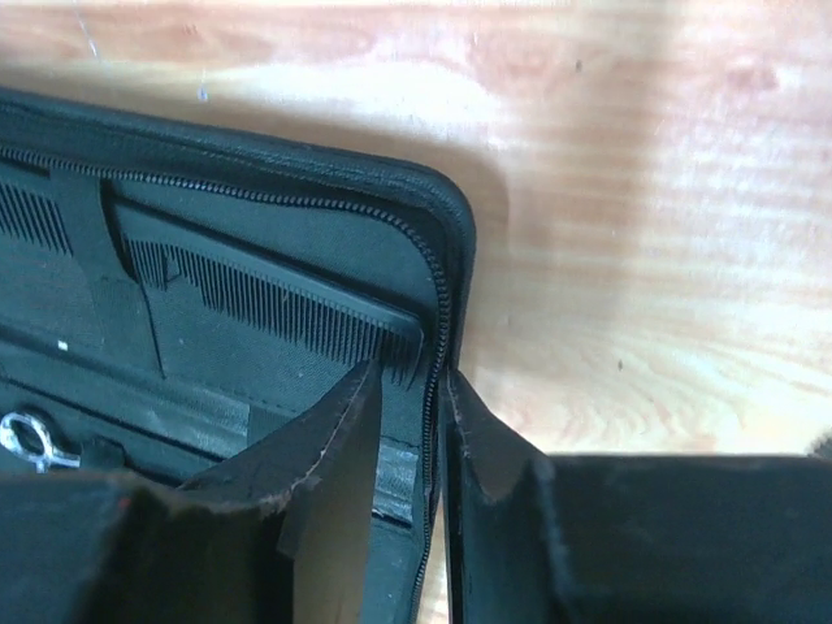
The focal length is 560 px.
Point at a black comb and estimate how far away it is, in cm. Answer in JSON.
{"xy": [268, 295], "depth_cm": 15.6}
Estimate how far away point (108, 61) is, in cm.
15.5
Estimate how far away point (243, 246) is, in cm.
15.1
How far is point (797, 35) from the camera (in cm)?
10.5
